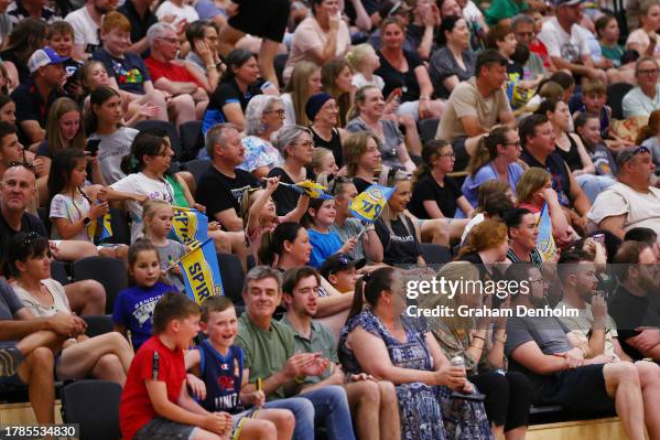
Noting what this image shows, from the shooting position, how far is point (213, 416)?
11.1m

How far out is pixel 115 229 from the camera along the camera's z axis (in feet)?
49.0

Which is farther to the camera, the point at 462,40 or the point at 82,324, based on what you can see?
the point at 462,40

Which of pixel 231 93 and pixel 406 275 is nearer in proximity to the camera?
pixel 406 275

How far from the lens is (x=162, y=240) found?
14063 millimetres

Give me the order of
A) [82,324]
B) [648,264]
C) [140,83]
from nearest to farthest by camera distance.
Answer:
[82,324] < [648,264] < [140,83]

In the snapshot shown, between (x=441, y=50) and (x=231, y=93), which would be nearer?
(x=231, y=93)

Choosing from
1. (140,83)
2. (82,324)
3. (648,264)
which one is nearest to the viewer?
(82,324)

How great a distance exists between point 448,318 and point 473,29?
444 inches

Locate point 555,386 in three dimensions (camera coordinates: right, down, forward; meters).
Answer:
(1.12, 0.83, 14.03)

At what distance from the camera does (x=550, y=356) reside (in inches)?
551

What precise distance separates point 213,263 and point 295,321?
2.96 feet

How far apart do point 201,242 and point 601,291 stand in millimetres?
2169

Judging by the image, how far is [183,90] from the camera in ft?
63.0

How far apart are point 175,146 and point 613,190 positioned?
2.78m

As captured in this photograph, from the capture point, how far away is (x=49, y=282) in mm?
12859

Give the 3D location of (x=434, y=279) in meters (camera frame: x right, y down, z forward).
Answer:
(0.51, 0.29, 13.71)

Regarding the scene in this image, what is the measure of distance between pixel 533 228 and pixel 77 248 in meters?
2.59

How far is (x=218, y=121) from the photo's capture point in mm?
18227

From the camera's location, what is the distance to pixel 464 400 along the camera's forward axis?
12.9 metres

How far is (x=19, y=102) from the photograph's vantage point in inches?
671

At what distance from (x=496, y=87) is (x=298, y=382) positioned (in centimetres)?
793

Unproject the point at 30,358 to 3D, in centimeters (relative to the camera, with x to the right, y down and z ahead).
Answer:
(-126, 58, 1185)
